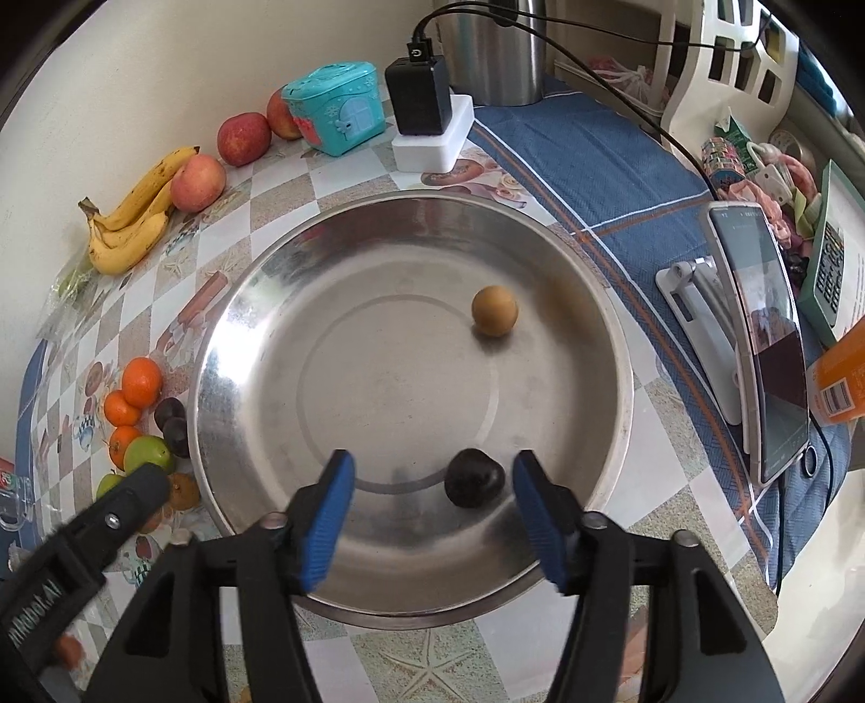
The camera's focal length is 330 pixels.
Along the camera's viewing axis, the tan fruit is 16 cm out.
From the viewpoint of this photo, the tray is 18 cm away.
